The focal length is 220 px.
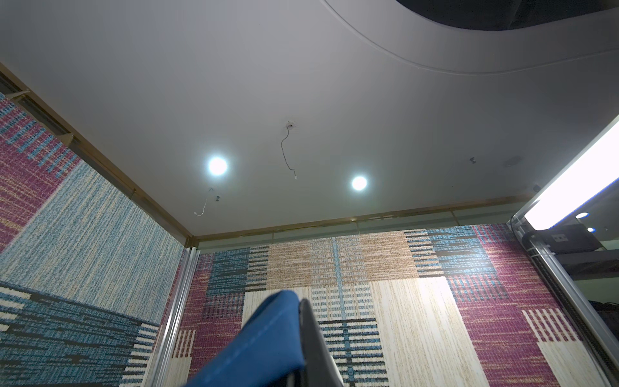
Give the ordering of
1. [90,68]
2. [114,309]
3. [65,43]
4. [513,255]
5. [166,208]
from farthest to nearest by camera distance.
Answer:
1. [166,208]
2. [90,68]
3. [65,43]
4. [513,255]
5. [114,309]

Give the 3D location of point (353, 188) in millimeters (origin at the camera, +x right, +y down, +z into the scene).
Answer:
(587, 15, 2294)

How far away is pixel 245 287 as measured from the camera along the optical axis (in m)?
0.659

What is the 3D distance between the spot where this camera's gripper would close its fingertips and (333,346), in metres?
0.544

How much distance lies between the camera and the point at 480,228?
2.100 ft

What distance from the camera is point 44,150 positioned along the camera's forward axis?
38.3 cm

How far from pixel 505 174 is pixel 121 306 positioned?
3.030 meters

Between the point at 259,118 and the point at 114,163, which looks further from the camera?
the point at 114,163

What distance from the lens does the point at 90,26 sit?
1.227 meters

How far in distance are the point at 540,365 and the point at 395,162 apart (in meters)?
1.725

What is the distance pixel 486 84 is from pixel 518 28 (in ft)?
0.997

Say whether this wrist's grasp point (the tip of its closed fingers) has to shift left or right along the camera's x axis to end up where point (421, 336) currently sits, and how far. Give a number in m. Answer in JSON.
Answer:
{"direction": "right", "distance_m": 0.294}

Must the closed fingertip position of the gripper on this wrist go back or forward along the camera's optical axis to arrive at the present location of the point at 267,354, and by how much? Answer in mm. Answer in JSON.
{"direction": "back", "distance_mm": 31}

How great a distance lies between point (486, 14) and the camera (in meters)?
1.507

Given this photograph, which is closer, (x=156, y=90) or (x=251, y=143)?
(x=156, y=90)

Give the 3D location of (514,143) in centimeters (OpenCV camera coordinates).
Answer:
(189.3, -35.5, 188.5)

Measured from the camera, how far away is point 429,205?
100.06 inches

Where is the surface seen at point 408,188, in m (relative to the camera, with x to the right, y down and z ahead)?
(1.182, 0.009, 2.297)

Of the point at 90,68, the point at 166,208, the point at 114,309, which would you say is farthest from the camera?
the point at 166,208

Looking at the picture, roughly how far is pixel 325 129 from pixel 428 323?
143.8cm

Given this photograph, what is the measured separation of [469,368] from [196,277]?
0.751 metres

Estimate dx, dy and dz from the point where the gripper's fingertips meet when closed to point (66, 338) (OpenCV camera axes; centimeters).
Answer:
(-41.8, 20.7, 29.9)

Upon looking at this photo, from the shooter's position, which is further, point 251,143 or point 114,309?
point 251,143

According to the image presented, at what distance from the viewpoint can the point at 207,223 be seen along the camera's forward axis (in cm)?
271.9

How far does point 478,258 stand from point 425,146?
1539 mm

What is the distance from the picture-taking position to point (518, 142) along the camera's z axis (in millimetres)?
1886

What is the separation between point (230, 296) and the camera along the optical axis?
65.4 cm
